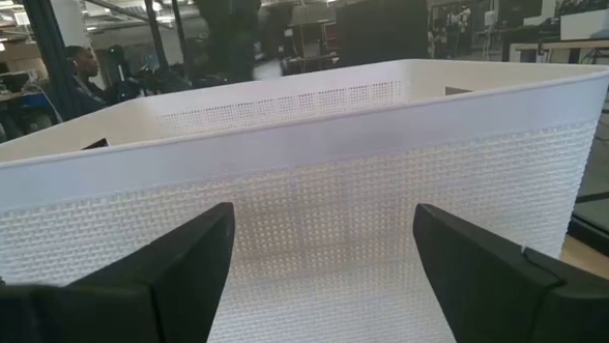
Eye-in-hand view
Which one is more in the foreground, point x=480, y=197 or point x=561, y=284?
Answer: point x=561, y=284
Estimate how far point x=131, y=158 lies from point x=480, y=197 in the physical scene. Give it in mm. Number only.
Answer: 139
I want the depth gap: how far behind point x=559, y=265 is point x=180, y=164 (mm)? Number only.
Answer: 56
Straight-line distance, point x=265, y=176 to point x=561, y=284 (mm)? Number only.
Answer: 92
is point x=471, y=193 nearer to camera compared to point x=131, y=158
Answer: Nope
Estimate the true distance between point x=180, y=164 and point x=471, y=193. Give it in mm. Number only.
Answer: 118
